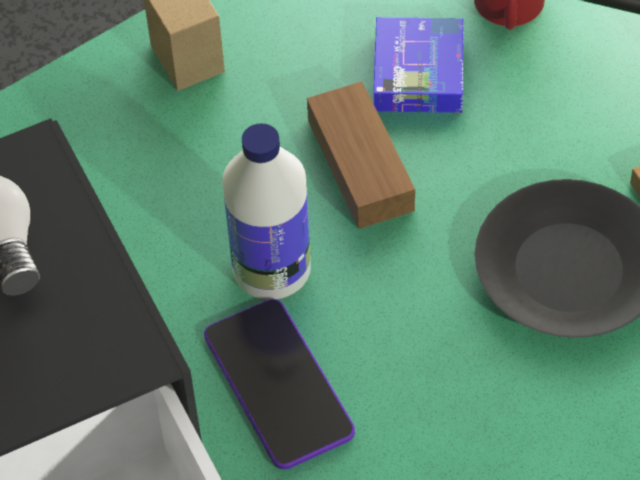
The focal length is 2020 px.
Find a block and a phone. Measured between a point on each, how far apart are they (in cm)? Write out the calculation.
Block: pixel (361, 155), depth: about 176.8 cm
Phone: pixel (279, 384), depth: about 166.8 cm
Gap across the image: about 20.5 cm
Depth gap = 176.8 - 166.8 = 10.0 cm
Straight-line distance = sqrt(gap across the image^2 + depth gap^2) = sqrt(20.5^2 + 10.0^2) = 22.8 cm
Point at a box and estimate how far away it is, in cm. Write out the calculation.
Pixel: (418, 65)
Edge pixels: (374, 64), (462, 65)
Apparent size = sqrt((462 - 374)^2 + (65 - 64)^2) = 88 px
Actual size: about 8.0 cm
Distance from the camera = focal length * actual size / apparent size = 2020 * 8.0 / 88 = 183.6 cm
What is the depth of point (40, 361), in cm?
123.6
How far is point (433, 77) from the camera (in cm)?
182.2
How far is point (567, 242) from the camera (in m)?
1.74
